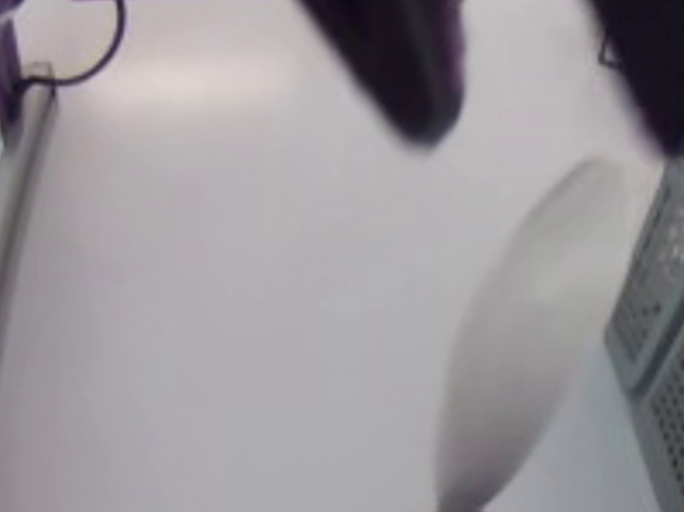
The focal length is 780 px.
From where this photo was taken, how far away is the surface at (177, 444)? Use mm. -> roughly 342 mm
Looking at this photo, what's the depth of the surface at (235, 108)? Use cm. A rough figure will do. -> roughly 53 cm
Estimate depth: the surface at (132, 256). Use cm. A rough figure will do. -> roughly 43 cm
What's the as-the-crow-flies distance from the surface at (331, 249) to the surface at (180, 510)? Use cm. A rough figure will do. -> roughly 17 cm
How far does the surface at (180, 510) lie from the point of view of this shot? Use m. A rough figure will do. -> roughly 0.32 m
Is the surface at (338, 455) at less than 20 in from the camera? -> yep
